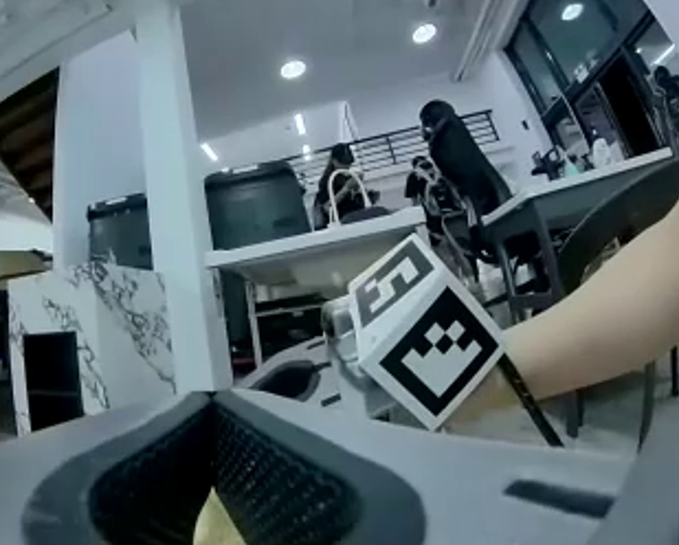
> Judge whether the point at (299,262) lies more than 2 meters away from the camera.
no
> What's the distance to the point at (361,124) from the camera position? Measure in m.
about 7.70 meters
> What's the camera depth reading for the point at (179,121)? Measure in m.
about 1.32 meters
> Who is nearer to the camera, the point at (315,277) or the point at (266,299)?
the point at (315,277)
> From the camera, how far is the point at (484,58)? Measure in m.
about 7.13 meters
